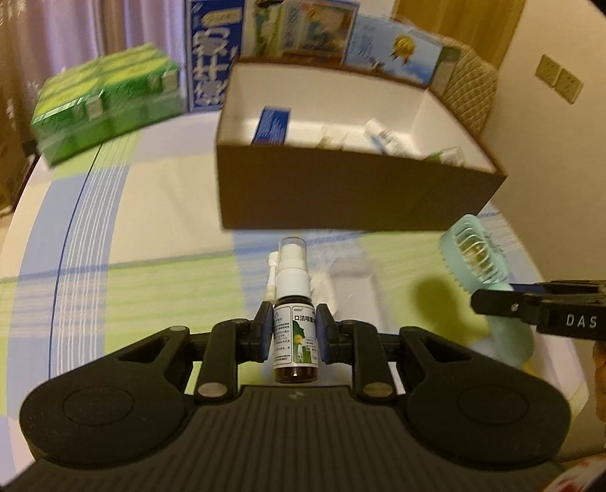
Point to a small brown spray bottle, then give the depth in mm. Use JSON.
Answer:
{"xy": [294, 325], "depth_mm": 136}

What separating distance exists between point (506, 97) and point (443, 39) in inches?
14.60

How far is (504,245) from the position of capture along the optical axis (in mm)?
369

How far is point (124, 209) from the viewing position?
0.305 metres

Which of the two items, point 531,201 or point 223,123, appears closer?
point 223,123

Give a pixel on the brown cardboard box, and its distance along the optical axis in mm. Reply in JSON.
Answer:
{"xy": [341, 197], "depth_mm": 284}

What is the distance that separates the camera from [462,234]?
19.1 cm

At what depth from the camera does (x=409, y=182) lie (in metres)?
0.273

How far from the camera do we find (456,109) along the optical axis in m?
0.689

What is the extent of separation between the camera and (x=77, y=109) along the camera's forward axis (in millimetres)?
294

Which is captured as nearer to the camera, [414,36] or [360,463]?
[360,463]

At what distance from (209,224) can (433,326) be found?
27.7 cm

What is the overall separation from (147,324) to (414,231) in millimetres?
332

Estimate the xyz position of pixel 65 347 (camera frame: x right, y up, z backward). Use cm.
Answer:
(-23.0, -10.7, -19.6)

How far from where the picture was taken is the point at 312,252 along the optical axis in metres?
0.312

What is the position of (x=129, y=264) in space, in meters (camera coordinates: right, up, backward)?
(-0.180, -0.026, -0.266)

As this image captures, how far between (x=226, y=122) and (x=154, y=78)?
0.201 meters

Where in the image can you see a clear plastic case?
(352, 280)

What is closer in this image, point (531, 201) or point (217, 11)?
point (217, 11)

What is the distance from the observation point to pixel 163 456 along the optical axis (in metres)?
0.037
